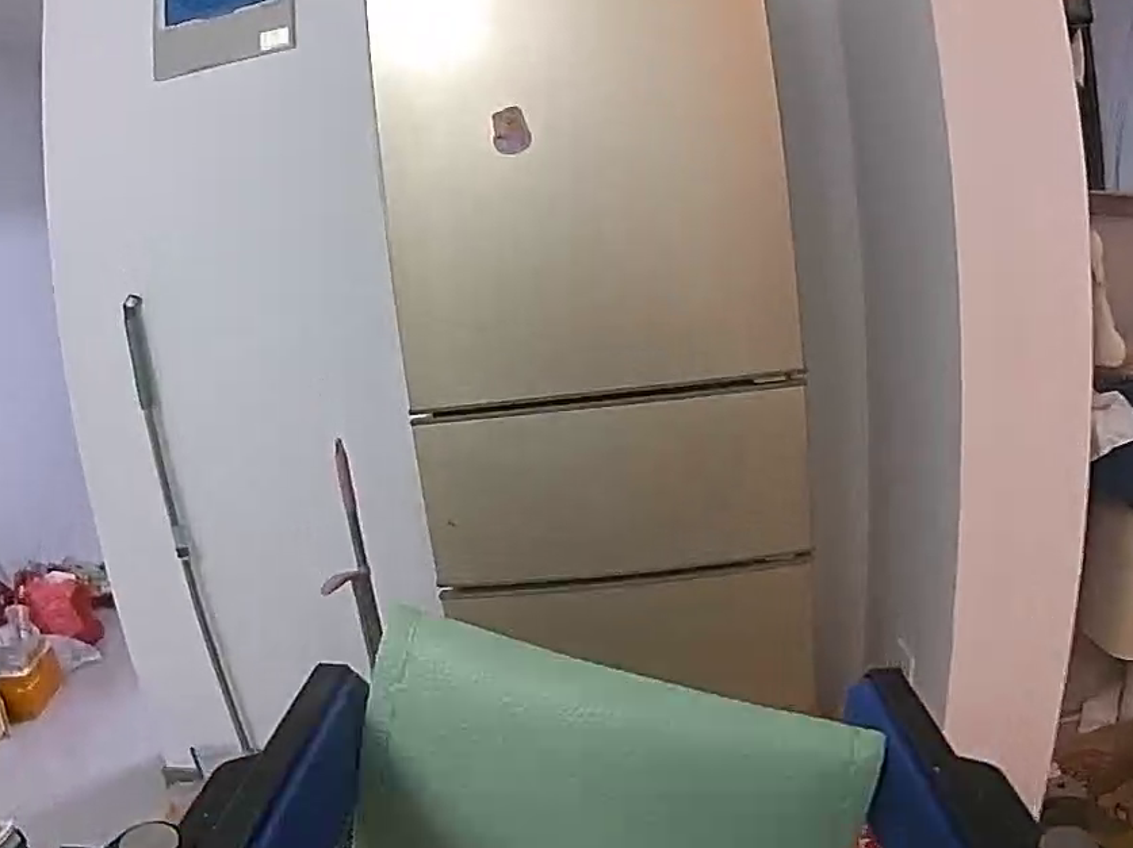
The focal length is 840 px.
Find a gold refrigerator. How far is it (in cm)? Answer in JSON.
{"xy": [569, 18], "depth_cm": 96.5}
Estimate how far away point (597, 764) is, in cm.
10.5
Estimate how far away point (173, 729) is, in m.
1.803
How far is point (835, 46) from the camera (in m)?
1.461
